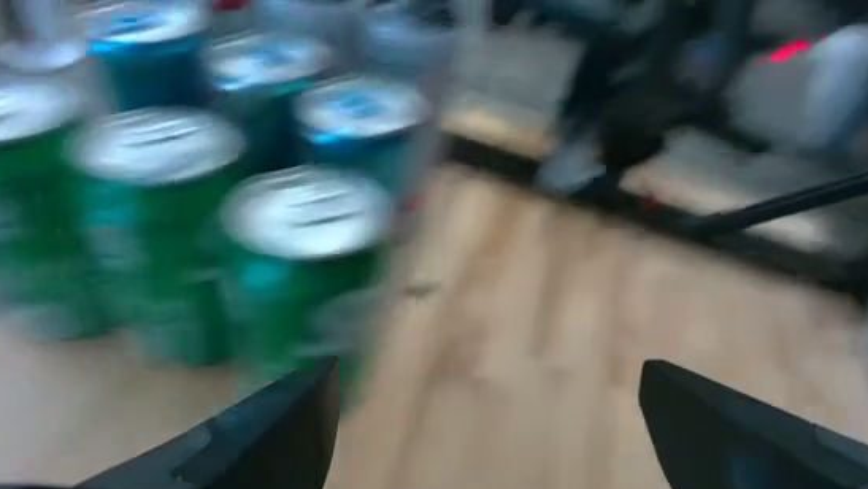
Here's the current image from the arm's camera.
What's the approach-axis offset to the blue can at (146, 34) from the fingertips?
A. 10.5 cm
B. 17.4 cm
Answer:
B
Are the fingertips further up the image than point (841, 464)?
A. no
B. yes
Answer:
B
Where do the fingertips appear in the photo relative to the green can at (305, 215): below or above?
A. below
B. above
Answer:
A
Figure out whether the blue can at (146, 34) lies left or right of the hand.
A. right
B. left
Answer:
B
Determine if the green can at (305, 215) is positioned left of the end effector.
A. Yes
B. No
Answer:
A
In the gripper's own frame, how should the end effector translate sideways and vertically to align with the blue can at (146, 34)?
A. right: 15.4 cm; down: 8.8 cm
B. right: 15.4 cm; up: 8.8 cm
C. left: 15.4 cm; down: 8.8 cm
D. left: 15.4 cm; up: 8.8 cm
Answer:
D
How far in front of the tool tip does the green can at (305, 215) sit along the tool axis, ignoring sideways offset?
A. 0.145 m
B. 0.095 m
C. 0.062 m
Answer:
B
